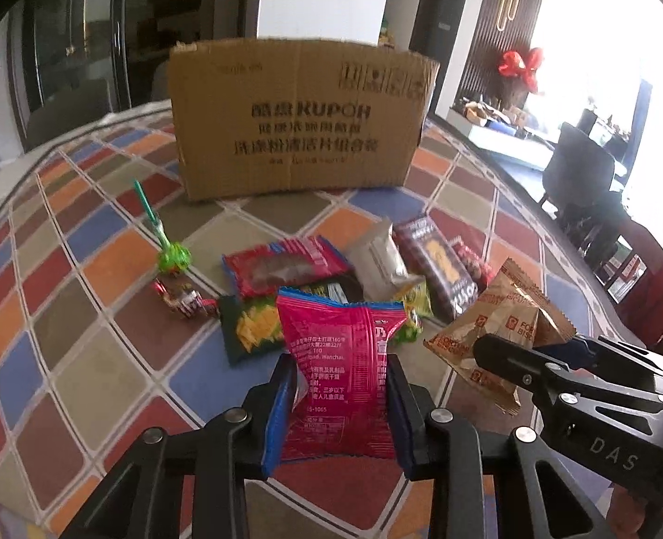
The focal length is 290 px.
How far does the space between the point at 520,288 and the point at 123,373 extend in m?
0.250

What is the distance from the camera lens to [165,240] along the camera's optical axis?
0.184 m

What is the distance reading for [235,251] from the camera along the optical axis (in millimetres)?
221

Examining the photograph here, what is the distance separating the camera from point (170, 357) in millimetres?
155

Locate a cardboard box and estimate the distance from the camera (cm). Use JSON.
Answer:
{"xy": [295, 121], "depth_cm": 21.9}

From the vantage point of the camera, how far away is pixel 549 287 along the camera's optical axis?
0.237 m

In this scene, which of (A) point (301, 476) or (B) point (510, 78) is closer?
(A) point (301, 476)

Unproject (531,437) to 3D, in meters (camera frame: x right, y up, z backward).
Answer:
(0.057, -0.047, -0.056)

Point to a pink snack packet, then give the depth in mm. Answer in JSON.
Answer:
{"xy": [337, 345], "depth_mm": 105}

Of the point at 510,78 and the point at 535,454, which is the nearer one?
the point at 535,454

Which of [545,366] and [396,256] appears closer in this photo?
[545,366]

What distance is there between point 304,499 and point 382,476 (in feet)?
0.139

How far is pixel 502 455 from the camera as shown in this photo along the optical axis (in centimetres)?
5.7

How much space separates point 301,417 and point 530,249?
31.4 centimetres

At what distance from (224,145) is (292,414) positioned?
8.44 inches

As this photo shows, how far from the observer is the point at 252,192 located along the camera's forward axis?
0.262 metres

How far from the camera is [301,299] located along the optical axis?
0.124m

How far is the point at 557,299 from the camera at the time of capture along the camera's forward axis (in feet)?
0.746

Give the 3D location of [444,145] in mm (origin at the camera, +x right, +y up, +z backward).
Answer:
(194, 220, -441)
